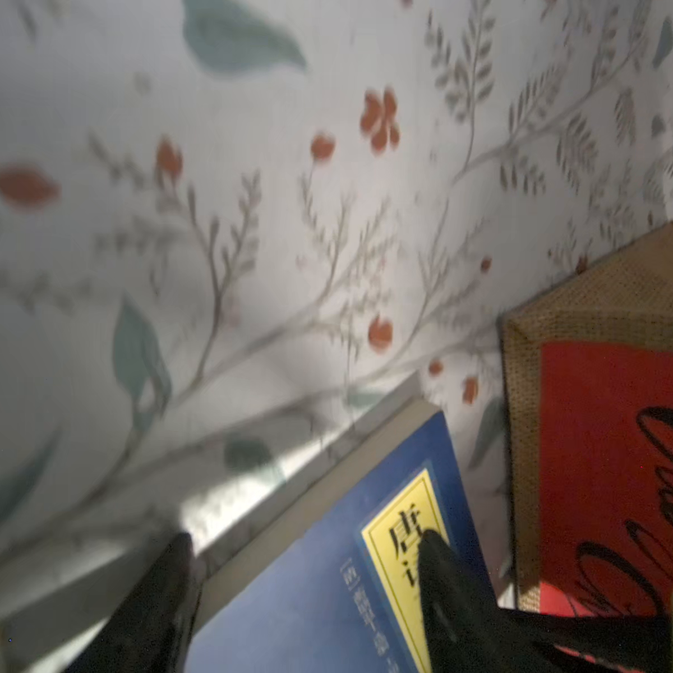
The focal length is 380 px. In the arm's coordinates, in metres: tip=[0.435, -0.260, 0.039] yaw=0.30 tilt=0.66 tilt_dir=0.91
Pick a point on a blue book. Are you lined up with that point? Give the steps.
Blue book: pixel (309, 604)
Where the gripper would land, going straight down: (282, 527)
Offset right in the picture ≈ 0.007 m
Offset up in the picture ≈ -0.023 m
Picture right, in the arm's axes = (cos(yaw), sin(yaw)) = (cos(0.30), sin(0.30)) = (0.955, 0.296)
Picture up, in the arm's axes = (-sin(yaw), cos(yaw)) = (-0.296, 0.955)
Move = offset right × picture right + offset up × picture up = 0.007 × (0.955, 0.296) + (-0.023) × (-0.296, 0.955) = (0.013, -0.020) m
Target = tip + move = (0.435, -0.260) + (0.013, -0.020) = (0.448, -0.280) m
Distance to move = √(0.013² + (-0.020)²) = 0.024 m
Lined up (within 0.02 m)? 0.024 ≥ 0.02, so no
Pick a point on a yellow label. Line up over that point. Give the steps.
Yellow label: pixel (410, 515)
Where the gripper would land, going straight down: (282, 527)
Offset right in the picture ≈ 0.047 m
Offset up in the picture ≈ -0.010 m (measured in the arm's xy plane; from this camera angle, the point appears above the landing spot)
Picture right, in the arm's axes = (cos(yaw), sin(yaw)) = (cos(0.30), sin(0.30)) = (0.955, 0.296)
Picture up, in the arm's axes = (-sin(yaw), cos(yaw)) = (-0.296, 0.955)
Move = offset right × picture right + offset up × picture up = 0.047 × (0.955, 0.296) + (-0.010) × (-0.296, 0.955) = (0.048, 0.004) m
Target = tip + move = (0.435, -0.260) + (0.048, 0.004) = (0.483, -0.256) m
Distance to move = √(0.048² + 0.004²) = 0.048 m
Lined up before moving (within 0.02 m)? 0.048 ≥ 0.02, so no
